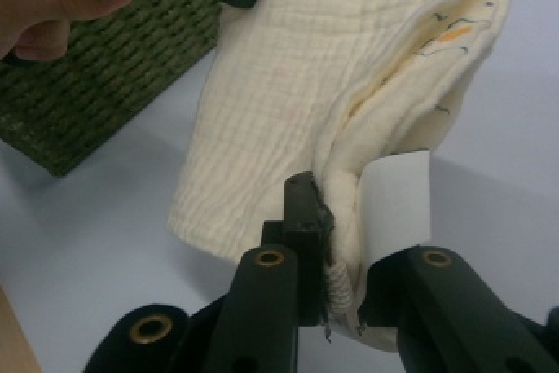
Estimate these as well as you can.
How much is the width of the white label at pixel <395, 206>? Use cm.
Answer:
1.5
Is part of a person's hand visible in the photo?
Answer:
Yes, at the upper left.
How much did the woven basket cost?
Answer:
The photo can't tell.
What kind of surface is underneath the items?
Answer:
A plain, pale surface.
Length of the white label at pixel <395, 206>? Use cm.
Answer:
2.2
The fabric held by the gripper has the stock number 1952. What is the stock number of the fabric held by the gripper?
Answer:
The fabric's stock number is 1952.
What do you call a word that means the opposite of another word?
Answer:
An antonym.
